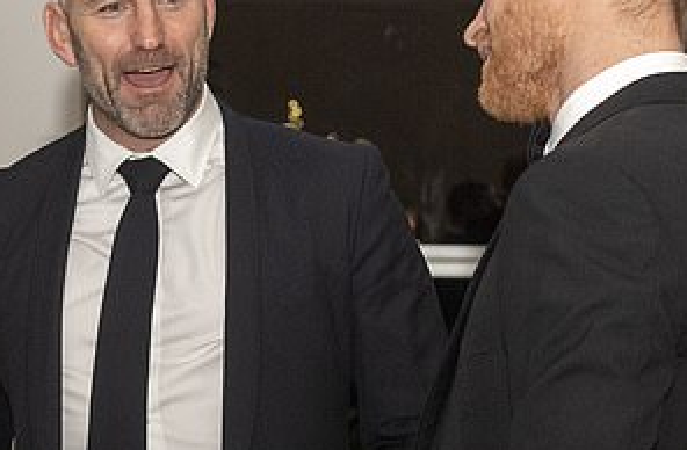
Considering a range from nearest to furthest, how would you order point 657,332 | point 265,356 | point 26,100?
point 657,332 < point 265,356 < point 26,100

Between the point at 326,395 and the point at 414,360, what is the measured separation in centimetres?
13

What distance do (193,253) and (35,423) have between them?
0.32m

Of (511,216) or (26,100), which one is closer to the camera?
(511,216)

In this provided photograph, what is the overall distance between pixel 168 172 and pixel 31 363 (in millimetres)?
328

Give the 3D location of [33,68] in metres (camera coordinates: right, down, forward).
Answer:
(-0.66, -0.34, 3.88)

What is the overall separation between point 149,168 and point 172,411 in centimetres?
35

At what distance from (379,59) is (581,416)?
2.34 metres

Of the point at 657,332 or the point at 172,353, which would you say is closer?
the point at 657,332

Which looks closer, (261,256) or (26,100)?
(261,256)

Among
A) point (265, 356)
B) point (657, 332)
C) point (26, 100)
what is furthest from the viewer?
point (26, 100)

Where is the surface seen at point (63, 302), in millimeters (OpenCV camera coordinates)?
(-391, 108, 2530)

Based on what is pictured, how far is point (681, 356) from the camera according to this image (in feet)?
5.89

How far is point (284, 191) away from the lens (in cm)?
255

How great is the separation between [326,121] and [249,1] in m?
0.31

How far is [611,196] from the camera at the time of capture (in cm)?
177

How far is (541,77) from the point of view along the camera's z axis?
1985 millimetres

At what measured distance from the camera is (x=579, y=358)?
1.72m

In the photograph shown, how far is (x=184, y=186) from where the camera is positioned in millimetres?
2571

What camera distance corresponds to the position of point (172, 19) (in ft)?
8.47

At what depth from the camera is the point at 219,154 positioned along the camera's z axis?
2613mm

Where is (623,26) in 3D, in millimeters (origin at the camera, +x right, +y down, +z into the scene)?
(290, -206, 1933)

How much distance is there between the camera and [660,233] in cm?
176
